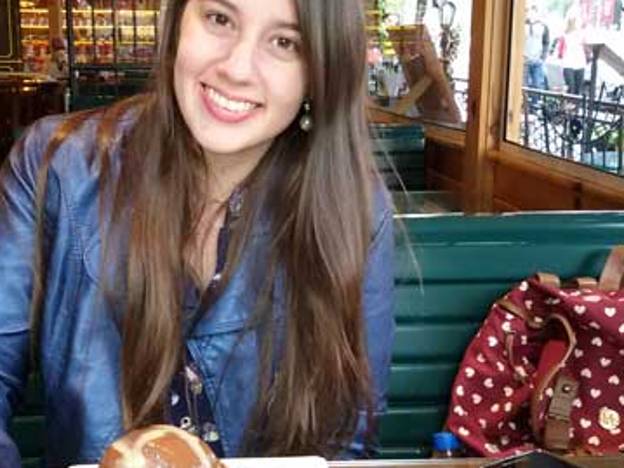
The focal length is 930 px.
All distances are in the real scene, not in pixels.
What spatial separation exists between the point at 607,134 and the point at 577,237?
3.43 feet

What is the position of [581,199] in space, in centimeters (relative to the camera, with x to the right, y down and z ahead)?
(84, -11, 298)

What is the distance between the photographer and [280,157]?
1416mm

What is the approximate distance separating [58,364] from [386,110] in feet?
14.0

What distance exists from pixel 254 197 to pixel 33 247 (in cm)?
33

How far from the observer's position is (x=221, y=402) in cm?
133

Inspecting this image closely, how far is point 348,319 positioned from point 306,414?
149 millimetres

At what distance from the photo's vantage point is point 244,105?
1.24 meters

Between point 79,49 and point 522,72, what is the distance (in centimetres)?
395

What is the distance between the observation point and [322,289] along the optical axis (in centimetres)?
132

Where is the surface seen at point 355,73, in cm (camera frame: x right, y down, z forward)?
(6, -22, 129)

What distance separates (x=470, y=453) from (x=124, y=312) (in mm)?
866

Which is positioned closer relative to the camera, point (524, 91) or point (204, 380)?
point (204, 380)

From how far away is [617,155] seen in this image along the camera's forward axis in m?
2.87

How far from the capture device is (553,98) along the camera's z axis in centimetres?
335

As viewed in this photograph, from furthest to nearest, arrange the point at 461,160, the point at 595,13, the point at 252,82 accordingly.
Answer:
the point at 461,160
the point at 595,13
the point at 252,82

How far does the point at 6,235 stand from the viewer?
1.28 m

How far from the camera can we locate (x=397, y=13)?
17.1ft

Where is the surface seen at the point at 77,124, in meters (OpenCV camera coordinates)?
(-0.36, -0.17, 1.41)

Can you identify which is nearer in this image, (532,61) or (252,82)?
(252,82)

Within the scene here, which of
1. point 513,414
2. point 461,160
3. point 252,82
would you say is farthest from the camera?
point 461,160

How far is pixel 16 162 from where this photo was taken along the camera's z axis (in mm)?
1354
